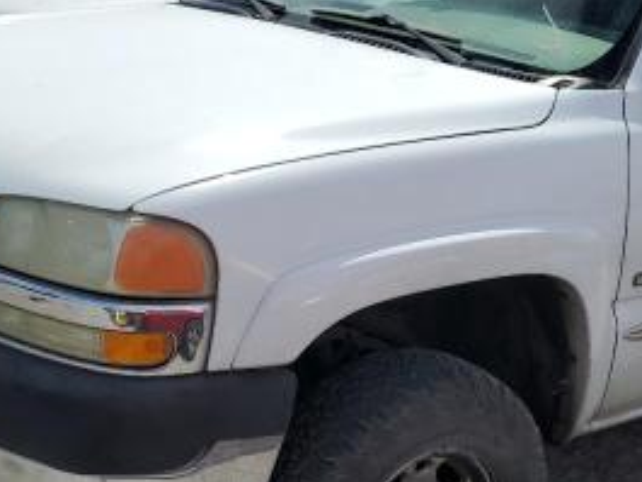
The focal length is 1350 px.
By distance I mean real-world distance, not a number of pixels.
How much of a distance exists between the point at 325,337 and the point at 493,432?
1.43 ft

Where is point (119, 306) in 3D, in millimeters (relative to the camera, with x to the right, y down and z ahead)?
(-368, 121, 2518)

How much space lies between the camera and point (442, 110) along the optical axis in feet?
9.75

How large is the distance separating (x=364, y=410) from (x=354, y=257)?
1.14 ft

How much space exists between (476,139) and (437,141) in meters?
0.11

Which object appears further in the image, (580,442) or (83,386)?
(580,442)

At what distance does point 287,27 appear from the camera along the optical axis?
3.73m

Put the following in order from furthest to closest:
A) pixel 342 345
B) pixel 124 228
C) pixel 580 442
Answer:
1. pixel 580 442
2. pixel 342 345
3. pixel 124 228

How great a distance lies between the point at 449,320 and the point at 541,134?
0.58 metres

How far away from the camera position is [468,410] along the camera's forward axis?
9.76 ft

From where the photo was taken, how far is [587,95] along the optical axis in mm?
3220

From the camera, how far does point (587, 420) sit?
3474mm

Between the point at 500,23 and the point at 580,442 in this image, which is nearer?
the point at 500,23

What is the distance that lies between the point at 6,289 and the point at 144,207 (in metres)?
0.33

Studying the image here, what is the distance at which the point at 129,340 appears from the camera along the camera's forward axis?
253 centimetres

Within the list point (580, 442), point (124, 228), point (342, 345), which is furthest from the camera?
point (580, 442)

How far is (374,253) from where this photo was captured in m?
2.72

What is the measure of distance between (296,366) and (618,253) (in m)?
0.86

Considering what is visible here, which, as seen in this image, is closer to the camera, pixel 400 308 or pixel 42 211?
pixel 42 211

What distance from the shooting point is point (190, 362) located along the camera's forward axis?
2552 mm

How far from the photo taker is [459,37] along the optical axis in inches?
138

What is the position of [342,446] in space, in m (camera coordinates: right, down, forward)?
(0.05, 0.43, 2.79)

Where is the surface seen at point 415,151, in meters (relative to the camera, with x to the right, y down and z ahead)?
(0.20, -0.19, 2.84)
